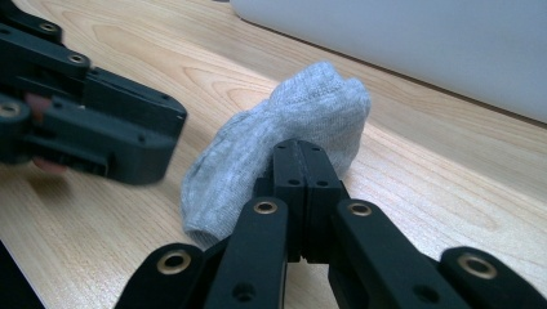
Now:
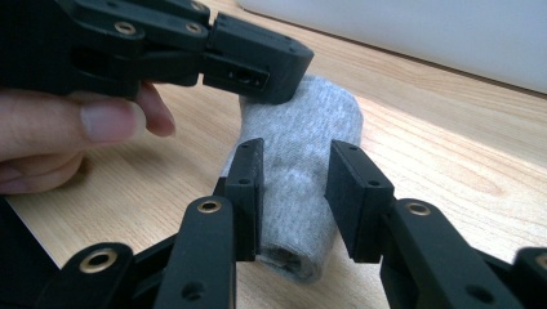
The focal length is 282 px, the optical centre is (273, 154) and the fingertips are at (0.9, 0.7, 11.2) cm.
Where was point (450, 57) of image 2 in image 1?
[449, 80]
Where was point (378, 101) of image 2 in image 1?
[374, 122]
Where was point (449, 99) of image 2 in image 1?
[446, 124]
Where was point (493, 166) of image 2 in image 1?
[489, 198]
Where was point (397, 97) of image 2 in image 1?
[394, 119]
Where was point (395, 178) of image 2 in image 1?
[387, 206]
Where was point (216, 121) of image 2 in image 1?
[206, 138]
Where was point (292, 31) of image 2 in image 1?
[290, 44]
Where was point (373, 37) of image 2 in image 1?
[371, 56]
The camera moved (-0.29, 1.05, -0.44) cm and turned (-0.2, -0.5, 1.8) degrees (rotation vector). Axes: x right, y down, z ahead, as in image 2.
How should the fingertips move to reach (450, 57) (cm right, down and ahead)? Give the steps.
In image 1: (449, 80)
Lens distortion: small
Without the rotation = (449, 80) rotated by (0.2, 0.5, -1.8) degrees = (450, 73)
Shift in y = 73 - 57 = 16 px
Pixels from centre = 73 - 154 = -81 px
Depth = (focal length * move down - pixels from centre * move ahead) / shift = (282 * 1.05 - (-81) * (-0.44)) / 16 = (296.1 - 35.64) / 16 = 260.46 / 16 = 16.3 cm
Right of the camera: about 10.5 cm
Down from the camera: about -5.7 cm
Offset = (right, down, depth) - fingertips = (10.5, -5.7, 16.3) - (0.9, 0.7, 11.2) = (9.6, -6.4, 5.1) cm
Is that point where the fingertips would close? no
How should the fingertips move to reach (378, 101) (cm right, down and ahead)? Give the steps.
In image 1: (374, 122)
Lens distortion: small
Without the rotation = (374, 122) rotated by (0.2, 0.5, -1.8) degrees = (376, 118)
Shift in y = 118 - 101 = 17 px
Pixels from centre = 118 - 154 = -36 px
Depth = (focal length * move down - pixels from centre * move ahead) / shift = (282 * 1.05 - (-36) * (-0.44)) / 17 = (296.1 - 15.84) / 17 = 280.26 / 17 = 16.5 cm
Right of the camera = (x - centre x) * depth / focal length = (378 - 273) * 16.5 / 282 = 6.1 cm
Down from the camera = (y - centre y) * depth / focal length = (101 - 154) * 16.5 / 282 = -3.1 cm
Offset = (right, down, depth) - fingertips = (6.1, -3.1, 16.5) - (0.9, 0.7, 11.2) = (5.2, -3.8, 5.3) cm
Is that point where the fingertips would close? no
